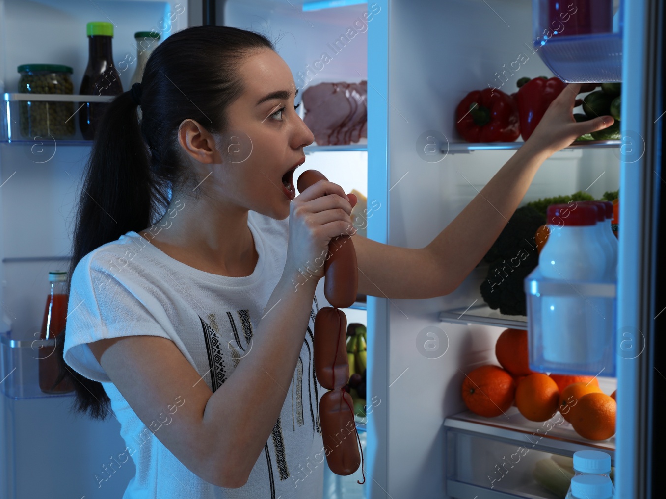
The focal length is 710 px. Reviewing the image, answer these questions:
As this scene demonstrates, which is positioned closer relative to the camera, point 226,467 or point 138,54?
point 226,467

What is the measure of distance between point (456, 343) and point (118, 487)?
0.87 meters

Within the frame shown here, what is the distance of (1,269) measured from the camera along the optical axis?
154cm

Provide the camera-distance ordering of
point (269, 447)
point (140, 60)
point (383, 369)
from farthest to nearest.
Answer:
point (140, 60)
point (383, 369)
point (269, 447)

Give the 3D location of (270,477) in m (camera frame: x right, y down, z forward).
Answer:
(-0.10, 0.37, 1.14)

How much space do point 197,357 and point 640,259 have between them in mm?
681

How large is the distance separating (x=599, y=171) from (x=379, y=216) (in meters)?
0.59

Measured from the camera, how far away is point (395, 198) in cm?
133

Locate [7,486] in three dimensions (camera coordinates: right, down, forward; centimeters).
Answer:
(-72, 53, 157)

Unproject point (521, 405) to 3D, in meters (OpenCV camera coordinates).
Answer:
(0.37, 0.31, 1.40)

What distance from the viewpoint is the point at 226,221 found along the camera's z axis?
3.84ft

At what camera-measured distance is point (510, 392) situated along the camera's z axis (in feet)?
4.72

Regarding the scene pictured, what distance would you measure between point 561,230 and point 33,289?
1308 mm

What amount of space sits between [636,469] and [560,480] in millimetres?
774

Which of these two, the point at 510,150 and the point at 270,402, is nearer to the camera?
the point at 270,402

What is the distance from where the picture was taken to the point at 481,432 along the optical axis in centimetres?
142

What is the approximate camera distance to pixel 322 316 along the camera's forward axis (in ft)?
3.33

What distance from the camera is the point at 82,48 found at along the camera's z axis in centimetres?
165

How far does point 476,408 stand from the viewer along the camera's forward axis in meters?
1.45

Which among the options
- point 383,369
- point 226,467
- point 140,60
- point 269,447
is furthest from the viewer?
point 140,60

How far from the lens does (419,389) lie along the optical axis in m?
1.41

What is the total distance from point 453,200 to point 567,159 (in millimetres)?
315

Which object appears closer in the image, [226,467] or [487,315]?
[226,467]
